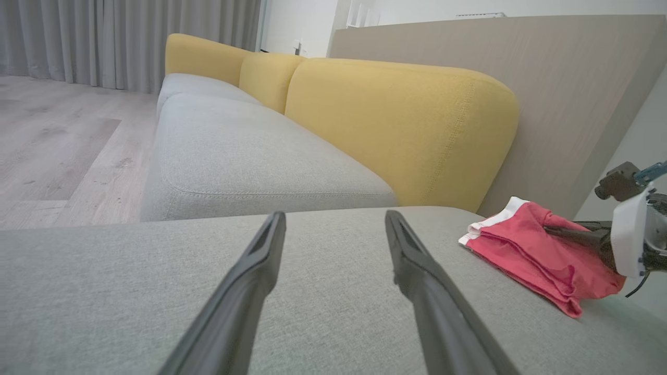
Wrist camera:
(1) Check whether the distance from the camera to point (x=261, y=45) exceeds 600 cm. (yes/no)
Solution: no
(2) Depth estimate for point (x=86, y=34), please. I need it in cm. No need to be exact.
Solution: 230 cm.
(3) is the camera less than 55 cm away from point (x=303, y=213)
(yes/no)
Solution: yes
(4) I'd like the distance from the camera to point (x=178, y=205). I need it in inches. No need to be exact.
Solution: I'd estimate 16 in.
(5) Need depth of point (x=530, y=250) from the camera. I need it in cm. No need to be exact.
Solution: The camera is 31 cm from point (x=530, y=250).
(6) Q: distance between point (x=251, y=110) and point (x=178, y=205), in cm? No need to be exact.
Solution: Estimated: 78 cm.
